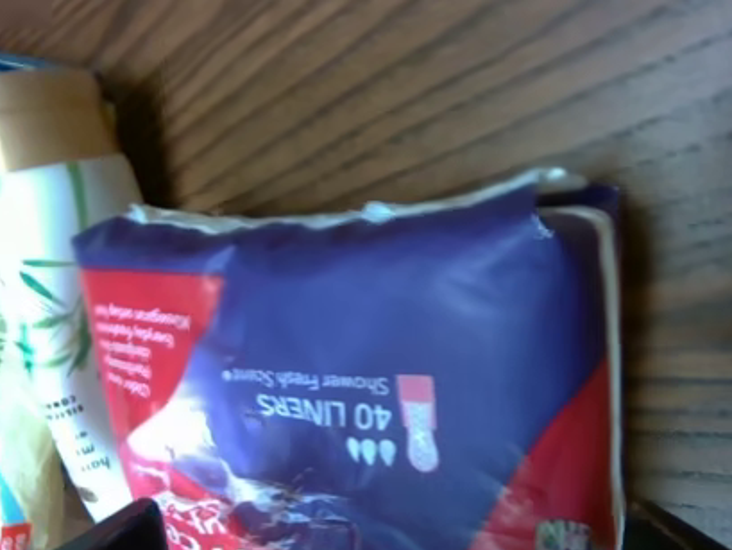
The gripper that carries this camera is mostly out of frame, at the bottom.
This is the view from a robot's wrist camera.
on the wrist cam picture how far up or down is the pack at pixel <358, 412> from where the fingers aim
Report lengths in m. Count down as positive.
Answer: -0.015
